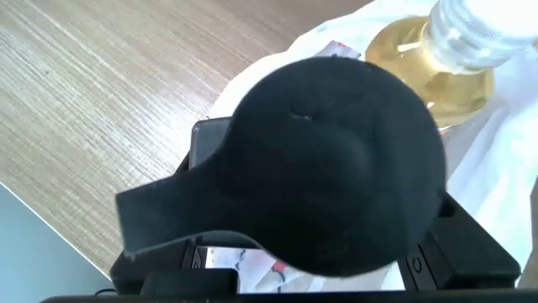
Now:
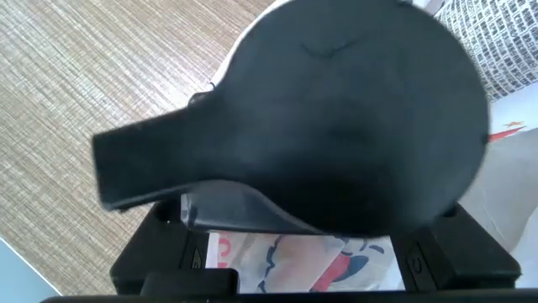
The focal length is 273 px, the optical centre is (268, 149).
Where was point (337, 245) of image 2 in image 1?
hidden
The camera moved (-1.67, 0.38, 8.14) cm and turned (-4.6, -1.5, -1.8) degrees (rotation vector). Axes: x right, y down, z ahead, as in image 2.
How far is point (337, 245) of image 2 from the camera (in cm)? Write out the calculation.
In image 1: hidden, so can't triangulate
Depth ≈ 15.8 cm
